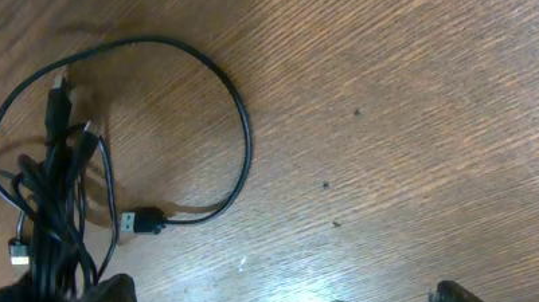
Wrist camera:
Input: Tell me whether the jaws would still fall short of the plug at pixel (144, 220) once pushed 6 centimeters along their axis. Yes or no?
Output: Yes
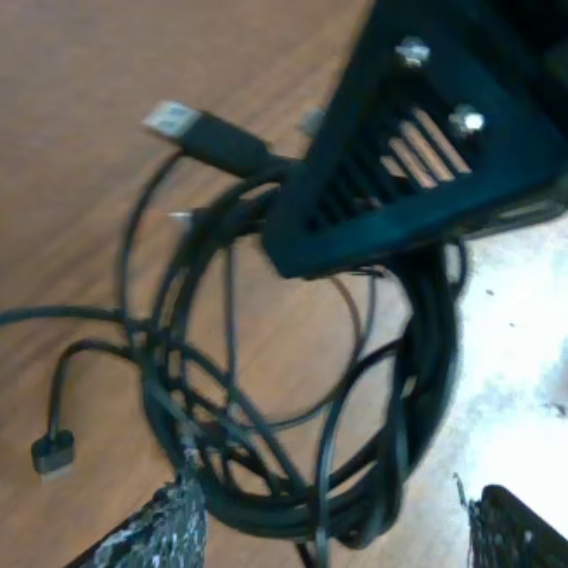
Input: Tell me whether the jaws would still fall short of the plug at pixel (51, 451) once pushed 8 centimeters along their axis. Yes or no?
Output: Yes
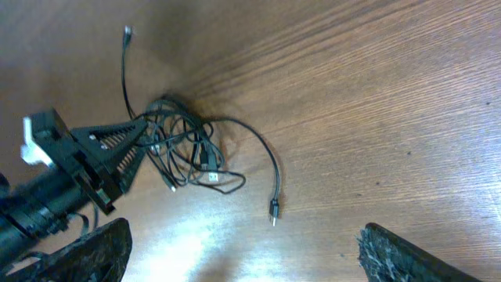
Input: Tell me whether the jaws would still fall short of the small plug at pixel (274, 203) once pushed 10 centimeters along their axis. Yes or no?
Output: Yes
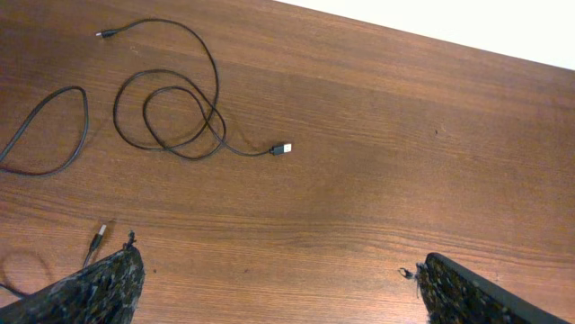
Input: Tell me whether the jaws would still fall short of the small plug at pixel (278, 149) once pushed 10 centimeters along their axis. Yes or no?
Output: Yes
